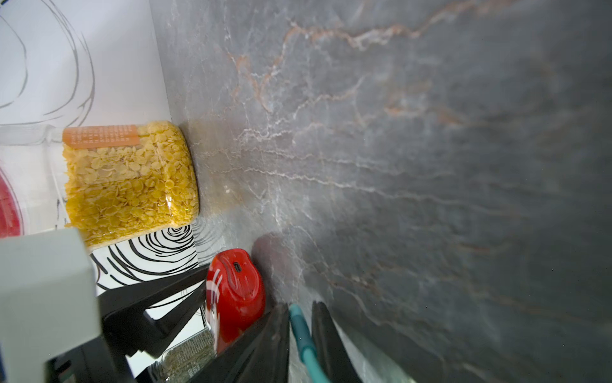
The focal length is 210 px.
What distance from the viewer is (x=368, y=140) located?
0.211 ft

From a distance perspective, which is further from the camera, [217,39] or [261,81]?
[217,39]

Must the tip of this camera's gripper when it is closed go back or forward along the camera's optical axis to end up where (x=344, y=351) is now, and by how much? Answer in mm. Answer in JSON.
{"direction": "back", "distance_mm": 29}

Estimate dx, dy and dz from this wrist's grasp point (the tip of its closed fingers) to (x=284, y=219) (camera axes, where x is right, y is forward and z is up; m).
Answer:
(-0.008, 0.019, 0.036)

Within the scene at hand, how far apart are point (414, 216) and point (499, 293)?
22mm

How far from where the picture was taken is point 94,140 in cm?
22.0

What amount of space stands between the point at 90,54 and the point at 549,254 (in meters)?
0.48

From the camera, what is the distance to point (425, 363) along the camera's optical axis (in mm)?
65

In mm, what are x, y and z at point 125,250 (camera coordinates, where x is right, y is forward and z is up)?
(-324, 400, -104)

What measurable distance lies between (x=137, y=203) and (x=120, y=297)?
124 mm

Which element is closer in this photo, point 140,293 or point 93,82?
point 140,293

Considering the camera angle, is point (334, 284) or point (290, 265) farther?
point (290, 265)

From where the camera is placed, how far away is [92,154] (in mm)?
213

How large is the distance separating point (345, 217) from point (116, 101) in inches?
16.60

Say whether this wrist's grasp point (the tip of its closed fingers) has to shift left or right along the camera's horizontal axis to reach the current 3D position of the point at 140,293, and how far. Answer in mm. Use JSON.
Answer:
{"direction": "left", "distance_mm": 106}

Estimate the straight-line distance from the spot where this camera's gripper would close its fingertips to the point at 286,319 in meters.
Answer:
0.02

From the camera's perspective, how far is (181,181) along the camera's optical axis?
0.25 metres

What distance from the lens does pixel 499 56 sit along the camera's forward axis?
3.9 cm

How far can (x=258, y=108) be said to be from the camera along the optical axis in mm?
112

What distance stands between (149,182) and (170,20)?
156mm

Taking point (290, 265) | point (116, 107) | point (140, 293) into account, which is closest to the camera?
point (290, 265)

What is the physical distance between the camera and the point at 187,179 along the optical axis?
0.843ft

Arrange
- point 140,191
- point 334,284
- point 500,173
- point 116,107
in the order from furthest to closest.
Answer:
point 116,107 > point 140,191 > point 334,284 > point 500,173

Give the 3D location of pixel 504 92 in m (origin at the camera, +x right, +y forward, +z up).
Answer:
(0.038, 0.040, 0.017)

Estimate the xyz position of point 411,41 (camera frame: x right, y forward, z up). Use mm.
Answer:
(26, 50, 32)

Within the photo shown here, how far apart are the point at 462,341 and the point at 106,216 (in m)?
0.29

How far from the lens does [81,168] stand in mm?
206
